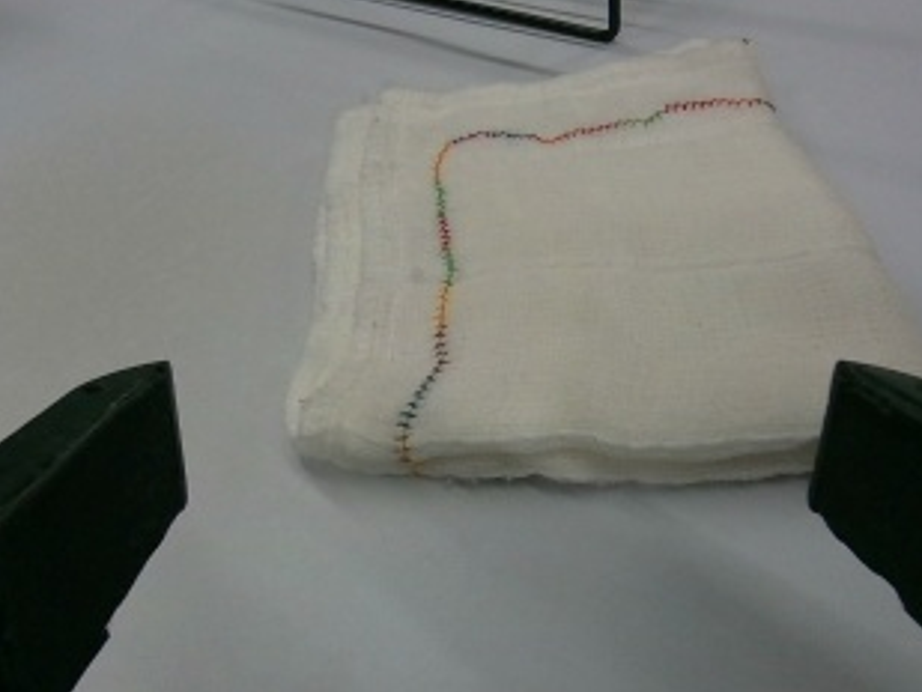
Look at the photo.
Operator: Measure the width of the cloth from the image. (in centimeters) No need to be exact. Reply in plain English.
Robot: Somewhere near 14 centimetres.
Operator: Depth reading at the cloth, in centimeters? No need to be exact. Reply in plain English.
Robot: Roughly 16 centimetres from the viewpoint.
